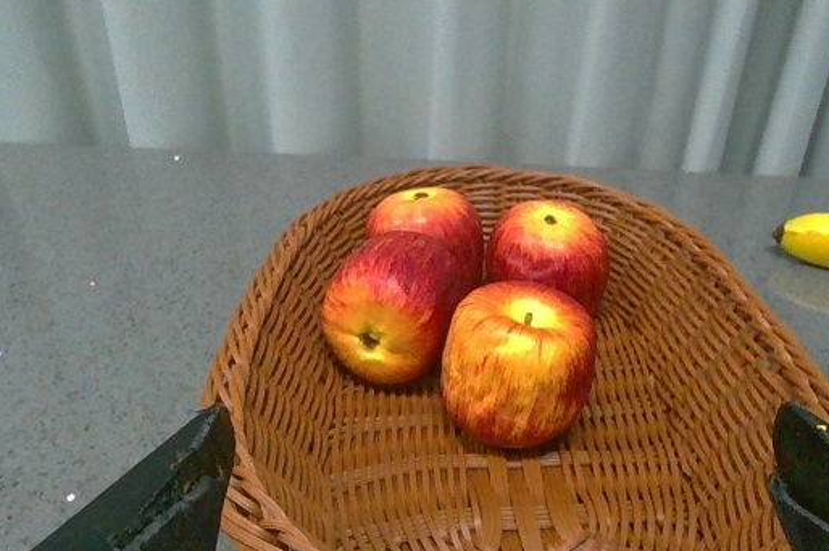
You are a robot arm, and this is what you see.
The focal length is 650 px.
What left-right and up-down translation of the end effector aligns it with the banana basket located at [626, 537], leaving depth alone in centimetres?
That's 6.5 cm right and 13.9 cm down.
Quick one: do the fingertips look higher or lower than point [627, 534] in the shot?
In the shot, the fingertips appear higher than point [627, 534].
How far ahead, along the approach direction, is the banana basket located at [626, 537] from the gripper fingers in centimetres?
I'd say 8.6 cm.
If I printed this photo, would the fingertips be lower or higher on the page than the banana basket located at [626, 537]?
In the photo, the fingertips appear higher than the banana basket located at [626, 537].
